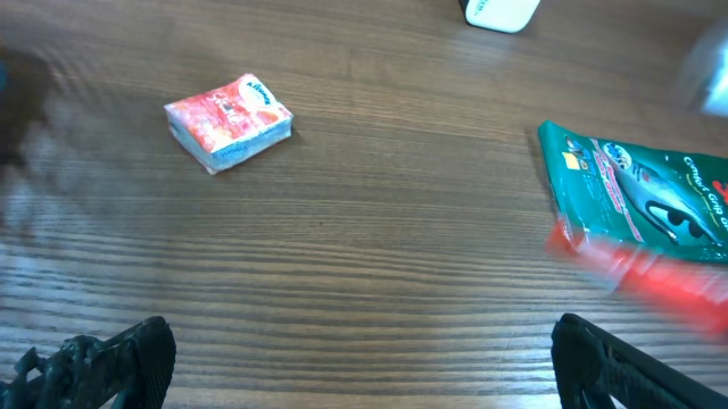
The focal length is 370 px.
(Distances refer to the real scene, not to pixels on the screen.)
From point <74, 35> to point <68, 108> it is 79 millimetres.
Point <265, 98> appears at a camera distance of 272 millimetres.
The range from the camera to point <658, 382> is 64 millimetres.
